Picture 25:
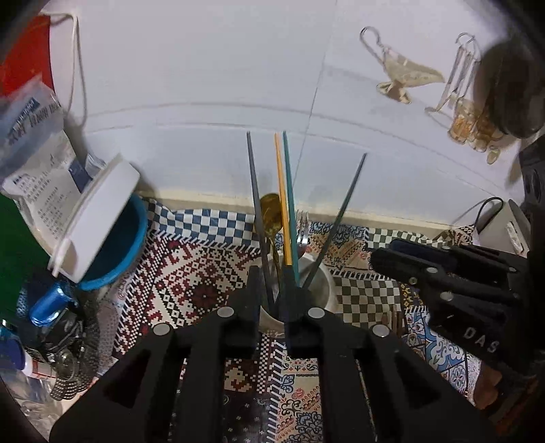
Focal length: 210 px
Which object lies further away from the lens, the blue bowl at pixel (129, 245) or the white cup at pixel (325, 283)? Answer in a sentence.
Of the blue bowl at pixel (129, 245) and the white cup at pixel (325, 283), the more remote from the camera is the blue bowl.
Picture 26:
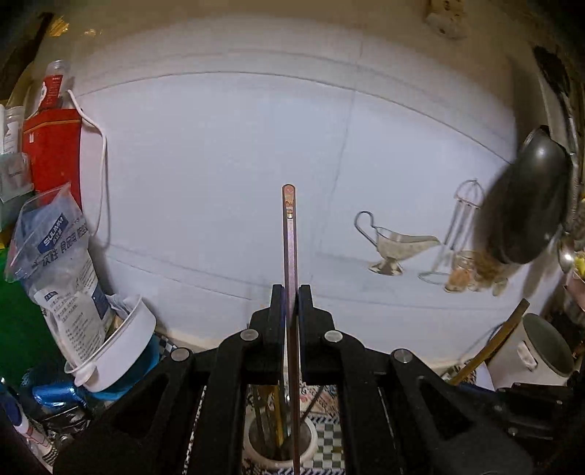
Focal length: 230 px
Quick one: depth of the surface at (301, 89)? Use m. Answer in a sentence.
The distance between the lens and the surface at (301, 89) is 0.206 m.
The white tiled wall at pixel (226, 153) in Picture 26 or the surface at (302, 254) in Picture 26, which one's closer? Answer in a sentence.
Of the surface at (302, 254) in Picture 26 and the white tiled wall at pixel (226, 153) in Picture 26, the shallower in depth is the white tiled wall at pixel (226, 153) in Picture 26.
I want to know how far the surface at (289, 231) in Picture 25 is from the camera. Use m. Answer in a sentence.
The surface at (289, 231) in Picture 25 has a depth from the camera of 0.206 m.
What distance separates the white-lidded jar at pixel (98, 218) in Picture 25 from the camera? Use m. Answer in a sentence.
The white-lidded jar at pixel (98, 218) in Picture 25 sits 0.156 m from the camera.
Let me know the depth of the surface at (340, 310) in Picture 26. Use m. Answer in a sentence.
From where the picture was taken, the surface at (340, 310) in Picture 26 is about 0.313 m away.
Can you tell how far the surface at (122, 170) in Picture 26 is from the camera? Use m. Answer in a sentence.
The distance from the camera to the surface at (122, 170) in Picture 26 is 0.245 m.
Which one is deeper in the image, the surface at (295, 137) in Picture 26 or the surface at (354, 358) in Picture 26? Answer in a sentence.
Given the surface at (354, 358) in Picture 26 and the surface at (295, 137) in Picture 26, the farther one from the lens is the surface at (295, 137) in Picture 26.
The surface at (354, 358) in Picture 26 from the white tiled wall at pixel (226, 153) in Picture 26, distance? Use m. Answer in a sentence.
The surface at (354, 358) in Picture 26 and the white tiled wall at pixel (226, 153) in Picture 26 sit about 0.239 m from each other.
